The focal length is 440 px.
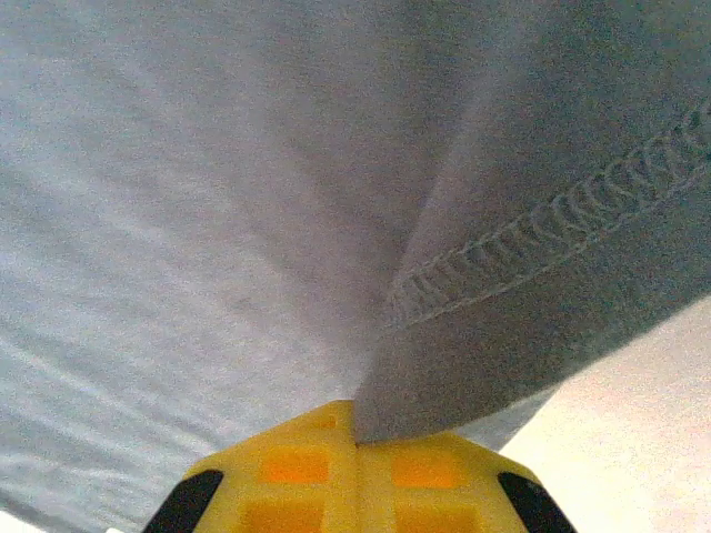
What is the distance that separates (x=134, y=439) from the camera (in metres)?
0.192

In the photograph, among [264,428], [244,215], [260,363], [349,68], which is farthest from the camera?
[264,428]

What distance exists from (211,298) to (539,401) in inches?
3.28

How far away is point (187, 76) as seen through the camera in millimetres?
77

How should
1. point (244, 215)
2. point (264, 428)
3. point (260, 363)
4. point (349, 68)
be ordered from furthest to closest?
point (264, 428)
point (260, 363)
point (244, 215)
point (349, 68)

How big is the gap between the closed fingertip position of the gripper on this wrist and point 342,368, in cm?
2.1

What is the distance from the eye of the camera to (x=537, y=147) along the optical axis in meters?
0.066

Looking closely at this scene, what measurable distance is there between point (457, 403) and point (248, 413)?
92 millimetres

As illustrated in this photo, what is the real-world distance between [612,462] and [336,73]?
0.106 meters

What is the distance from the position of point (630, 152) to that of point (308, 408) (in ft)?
0.345

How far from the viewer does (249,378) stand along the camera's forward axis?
5.14 inches

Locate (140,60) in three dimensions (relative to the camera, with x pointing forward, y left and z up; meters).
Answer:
(0.078, 0.038, 0.037)

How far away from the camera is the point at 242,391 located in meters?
0.137

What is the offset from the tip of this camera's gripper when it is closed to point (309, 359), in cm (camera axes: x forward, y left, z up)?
(2.2, 1.3, 0.9)

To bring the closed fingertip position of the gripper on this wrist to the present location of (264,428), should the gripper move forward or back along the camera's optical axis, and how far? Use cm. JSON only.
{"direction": "forward", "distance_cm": 5.3}

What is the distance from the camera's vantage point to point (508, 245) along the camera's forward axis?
0.073m

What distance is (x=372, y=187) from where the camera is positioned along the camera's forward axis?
7.9 centimetres

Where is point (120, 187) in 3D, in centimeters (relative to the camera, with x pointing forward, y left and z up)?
(9.9, 5.3, 1.8)

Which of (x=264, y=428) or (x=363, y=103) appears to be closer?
(x=363, y=103)

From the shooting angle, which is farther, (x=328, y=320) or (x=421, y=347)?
(x=328, y=320)

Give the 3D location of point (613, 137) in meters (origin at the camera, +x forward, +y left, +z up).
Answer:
(0.062, -0.037, 0.018)

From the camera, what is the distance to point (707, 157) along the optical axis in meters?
0.059

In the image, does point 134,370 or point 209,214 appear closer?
point 209,214

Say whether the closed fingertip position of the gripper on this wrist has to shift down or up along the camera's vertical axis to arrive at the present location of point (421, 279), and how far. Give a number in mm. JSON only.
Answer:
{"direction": "up", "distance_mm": 31}

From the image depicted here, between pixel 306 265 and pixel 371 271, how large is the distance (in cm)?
1.5

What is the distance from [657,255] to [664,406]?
0.137ft

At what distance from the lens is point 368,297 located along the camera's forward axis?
0.095m
